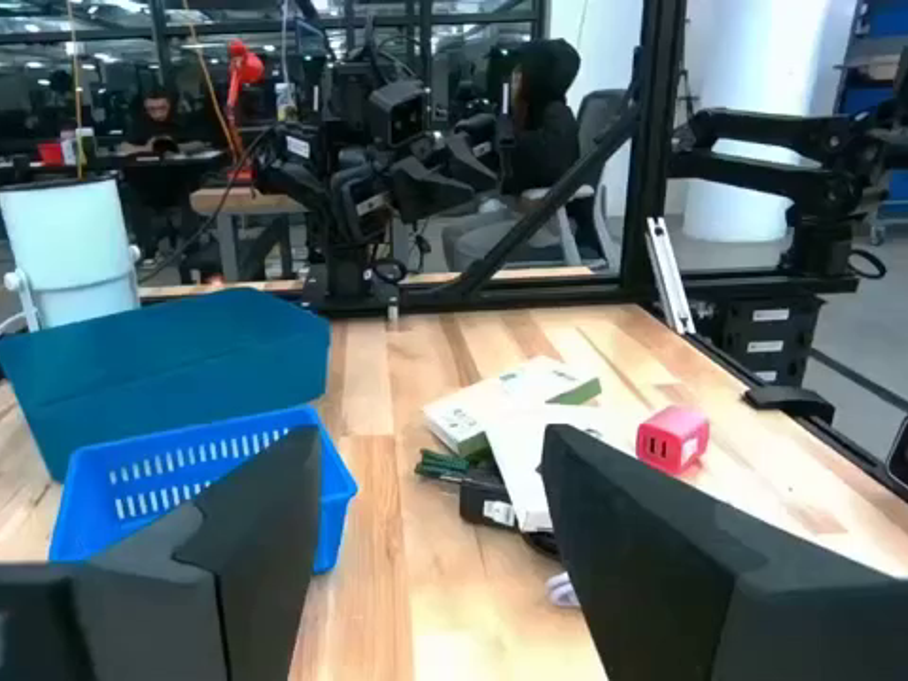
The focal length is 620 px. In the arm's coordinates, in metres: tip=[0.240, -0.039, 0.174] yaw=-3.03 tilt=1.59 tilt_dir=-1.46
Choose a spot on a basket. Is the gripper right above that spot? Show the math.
Basket: pixel (140, 473)
Where the gripper would land: below the picture
Offset right in the picture: about -0.170 m
Offset up in the picture: about 0.246 m
Picture right, in the arm's axes = (cos(yaw), sin(yaw)) = (cos(-3.03), sin(-3.03)) = (-0.994, -0.111)
Picture up, in the arm's axes = (-sin(yaw), cos(yaw)) = (0.111, -0.994)
Move = offset right * picture right + offset up * picture up = -0.170 * (-0.994, -0.111) + 0.246 * (0.111, -0.994) = (0.196, -0.226) m
Target = tip + move = (0.240, -0.039) + (0.196, -0.226) = (0.436, -0.265) m
Distance to move = sqrt(0.196^2 + (-0.226)^2) = 0.299 m
Lined up (within 0.02 m)? 0.299 >= 0.02, so no
